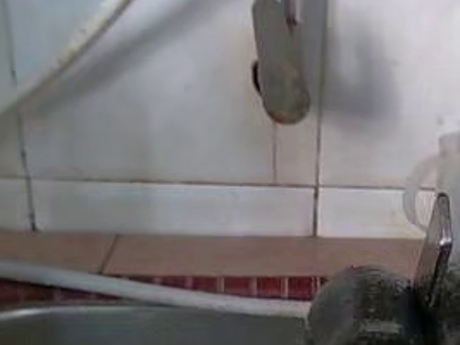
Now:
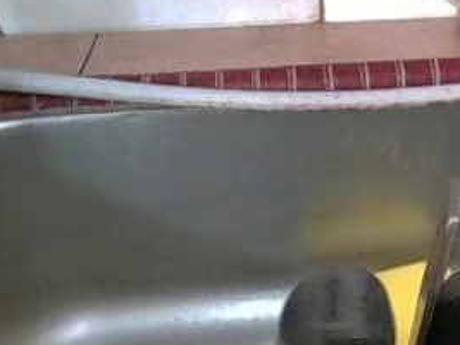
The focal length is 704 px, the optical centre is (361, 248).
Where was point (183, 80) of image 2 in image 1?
[189, 283]
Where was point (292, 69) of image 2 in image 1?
[285, 280]
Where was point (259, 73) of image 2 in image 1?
[256, 281]
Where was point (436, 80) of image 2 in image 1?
hidden
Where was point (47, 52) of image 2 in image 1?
[72, 250]
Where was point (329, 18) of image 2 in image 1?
[321, 234]
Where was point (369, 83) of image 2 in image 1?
hidden
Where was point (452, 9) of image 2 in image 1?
[427, 234]
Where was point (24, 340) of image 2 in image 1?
out of view
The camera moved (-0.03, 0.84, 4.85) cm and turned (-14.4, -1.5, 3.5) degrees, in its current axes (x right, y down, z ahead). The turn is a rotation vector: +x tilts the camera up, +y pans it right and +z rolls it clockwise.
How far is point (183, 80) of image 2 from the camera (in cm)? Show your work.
Same point in image 1: (189, 283)
Lens distortion: small
With the camera's turn undone = (189, 283) rotated by (14.4, 1.5, -3.5) degrees = (203, 115)
Disparity in y = 115 - 80 = 35 px
Pixels from centre = 115 - 248 = -133 px
Depth = (focal length * move down - pixels from centre * move ahead) / disparity = (704 * 0.84 - (-133) * 4.85) / 35 = (591.36 - (-645.05)) / 35 = 1236.41 / 35 = 35.3 cm
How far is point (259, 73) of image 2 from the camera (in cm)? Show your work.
Same point in image 1: (256, 281)
Lens distortion: small
With the camera's turn undone = (256, 281) rotated by (14.4, 1.5, -3.5) degrees = (270, 108)
Disparity in y = 108 - 73 = 35 px
Pixels from centre = 108 - 248 = -140 px
Depth = (focal length * move down - pixels from centre * move ahead) / disparity = (704 * 0.84 - (-140) * 4.85) / 35 = (591.36 - (-679)) / 35 = 1270.36 / 35 = 36.3 cm
